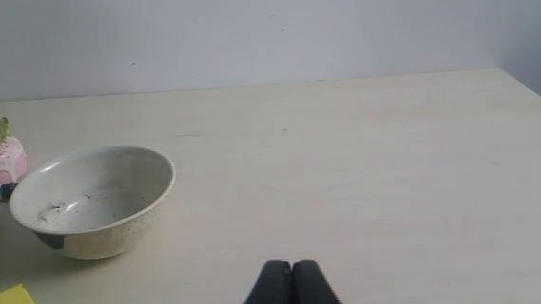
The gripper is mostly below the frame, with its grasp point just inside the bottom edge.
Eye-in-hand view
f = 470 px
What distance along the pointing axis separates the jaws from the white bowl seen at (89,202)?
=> 29.3 centimetres
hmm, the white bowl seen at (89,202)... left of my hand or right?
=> left
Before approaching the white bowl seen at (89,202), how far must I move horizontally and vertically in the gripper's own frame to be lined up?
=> left by 17.9 centimetres and down by 10.9 centimetres
